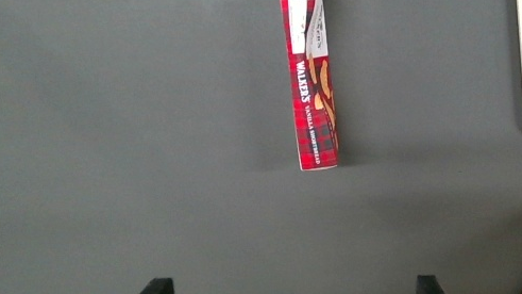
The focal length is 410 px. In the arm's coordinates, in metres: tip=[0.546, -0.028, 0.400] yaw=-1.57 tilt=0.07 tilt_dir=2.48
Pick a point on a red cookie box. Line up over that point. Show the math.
Red cookie box: at (309, 69)
Spot straight below the gripper: (321, 132)
Offset right in the picture ≈ -0.011 m
Offset up in the picture ≈ 0.072 m
Picture right, in the arm's axes = (cos(yaw), sin(yaw)) = (cos(-1.57), sin(-1.57)) = (0.001, -1.000)
Picture up, in the arm's axes = (-sin(yaw), cos(yaw)) = (1.000, 0.001)
Move = offset right · picture right + offset up · picture up = -0.011 · (0.001, -1.000) + 0.072 · (1.000, 0.001) = (0.072, 0.011) m
Goal = tip + move = (0.546, -0.028) + (0.072, 0.011) = (0.618, -0.017) m
Length of the move = √(0.072² + 0.011²) = 0.073 m
Lined up before the move (within 0.02 m)? 0.073 ≥ 0.02, so no
